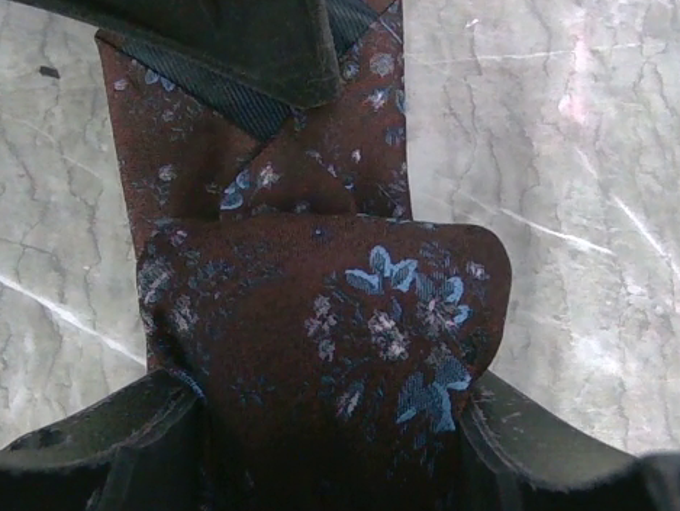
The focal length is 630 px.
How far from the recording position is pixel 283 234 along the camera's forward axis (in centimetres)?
10.8

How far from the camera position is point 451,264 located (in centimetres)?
10.6

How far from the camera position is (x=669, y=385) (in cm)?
15.9

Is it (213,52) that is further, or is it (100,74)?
(100,74)

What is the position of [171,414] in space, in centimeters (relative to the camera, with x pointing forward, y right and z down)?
(9.2, -2.4, 2.3)

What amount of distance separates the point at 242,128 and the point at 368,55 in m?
0.038

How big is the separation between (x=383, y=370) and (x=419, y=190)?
0.074 meters

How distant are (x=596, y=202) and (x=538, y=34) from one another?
0.049m

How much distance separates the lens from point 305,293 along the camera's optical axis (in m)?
0.102

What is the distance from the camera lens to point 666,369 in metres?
0.159

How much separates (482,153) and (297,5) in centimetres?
7.3

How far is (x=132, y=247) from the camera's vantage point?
163 millimetres

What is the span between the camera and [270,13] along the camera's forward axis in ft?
0.370

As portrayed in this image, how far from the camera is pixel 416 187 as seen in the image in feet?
0.541

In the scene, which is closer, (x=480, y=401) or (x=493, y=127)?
(x=480, y=401)

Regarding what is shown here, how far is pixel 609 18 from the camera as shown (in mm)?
171

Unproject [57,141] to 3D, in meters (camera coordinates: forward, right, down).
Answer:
(0.166, -0.074, -0.030)

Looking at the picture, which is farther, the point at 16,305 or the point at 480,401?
the point at 16,305

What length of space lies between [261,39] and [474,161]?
7.1cm

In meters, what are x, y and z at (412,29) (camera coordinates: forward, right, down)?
(0.170, 0.020, -0.062)

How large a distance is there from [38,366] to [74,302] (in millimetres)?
18
